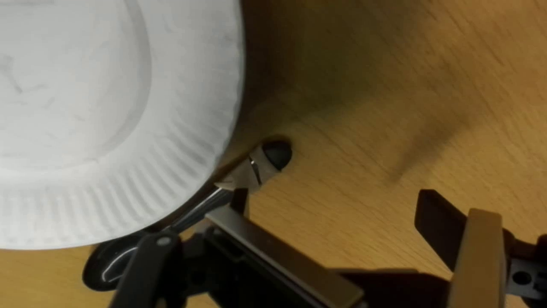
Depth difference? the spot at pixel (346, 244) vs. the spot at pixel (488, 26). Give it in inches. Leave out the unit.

3.3

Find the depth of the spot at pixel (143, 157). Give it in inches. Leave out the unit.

6.2

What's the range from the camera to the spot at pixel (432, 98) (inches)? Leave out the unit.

6.4

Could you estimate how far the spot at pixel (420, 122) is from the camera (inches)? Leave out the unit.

6.7

